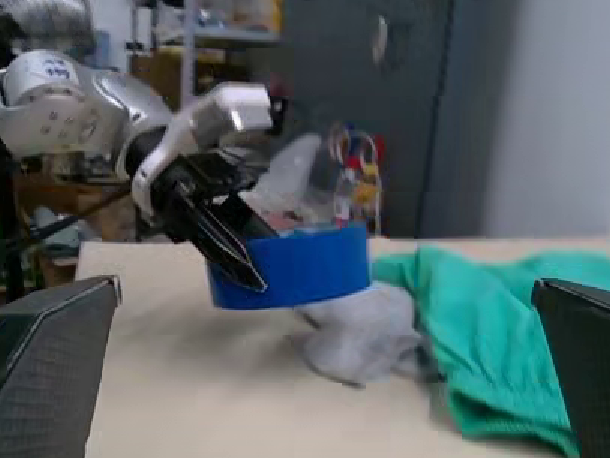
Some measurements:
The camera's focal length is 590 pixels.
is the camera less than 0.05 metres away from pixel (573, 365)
no
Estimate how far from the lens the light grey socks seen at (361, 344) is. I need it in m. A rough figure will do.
0.45 metres
